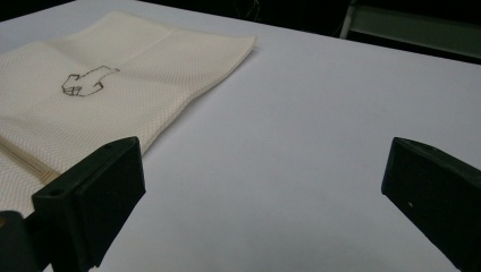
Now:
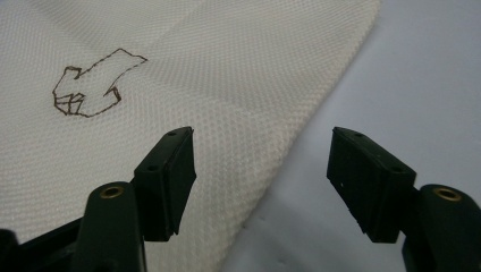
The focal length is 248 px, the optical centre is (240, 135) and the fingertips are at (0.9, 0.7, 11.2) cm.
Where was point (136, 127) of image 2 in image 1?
[112, 98]
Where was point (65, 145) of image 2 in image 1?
[70, 108]
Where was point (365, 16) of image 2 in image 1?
[247, 45]
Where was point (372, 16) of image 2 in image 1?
[250, 46]
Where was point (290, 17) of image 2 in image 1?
[206, 48]
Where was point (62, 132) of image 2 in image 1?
[68, 103]
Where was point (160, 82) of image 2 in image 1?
[127, 79]
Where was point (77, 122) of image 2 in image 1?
[77, 99]
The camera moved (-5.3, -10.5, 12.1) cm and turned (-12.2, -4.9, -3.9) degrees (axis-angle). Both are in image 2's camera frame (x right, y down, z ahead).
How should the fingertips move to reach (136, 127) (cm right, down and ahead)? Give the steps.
Match in image 1: (112, 98)
Lens distortion: small
Corrected for the turn = (112, 98) rotated by (12.2, 4.9, 3.9) degrees = (136, 36)
Parallax in y = 36 - 127 = -91 px
Pixels from centre = 36 - 135 = -99 px
Depth = (focal length * move down - pixels from centre * move ahead) / parallax = (248 * (-10.5) - (-99) * 12.1) / (-91) = (-2604 - (-1197.9)) / (-91) = -1406.1 / (-91) = 15.5 cm
Right of the camera = (x - centre x) * depth / focal length = (136 - 240) * 15.5 / 248 = -6.5 cm
Down from the camera = (y - centre y) * depth / focal length = (127 - 135) * 15.5 / 248 = -0.5 cm
From the fingertips = (right, down, depth) - fingertips = (-6.5, -0.5, 15.5) - (0.9, 0.7, 11.2) = (-7.4, -1.2, 4.3) cm
Between the fingers? no
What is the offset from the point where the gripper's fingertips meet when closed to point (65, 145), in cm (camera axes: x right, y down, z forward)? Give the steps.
Match in image 1: (70, 108)
Lens distortion: small
Corrected for the turn = (70, 108) rotated by (12.2, 4.9, 3.9) degrees = (96, 44)
Parallax in y = 44 - 145 = -101 px
Pixels from centre = 44 - 135 = -91 px
Depth = (focal length * move down - pixels from centre * move ahead) / parallax = (248 * (-10.5) - (-91) * 12.1) / (-101) = (-2604 - (-1101.1)) / (-101) = -1502.9 / (-101) = 14.9 cm
Right of the camera = (x - centre x) * depth / focal length = (65 - 240) * 14.9 / 248 = -10.5 cm
Down from the camera = (y - centre y) * depth / focal length = (145 - 135) * 14.9 / 248 = 0.6 cm
From the fingertips = (right, down, depth) - fingertips = (-10.5, 0.6, 14.9) - (0.9, 0.7, 11.2) = (-11.4, -0.1, 3.7) cm
Between the fingers? no
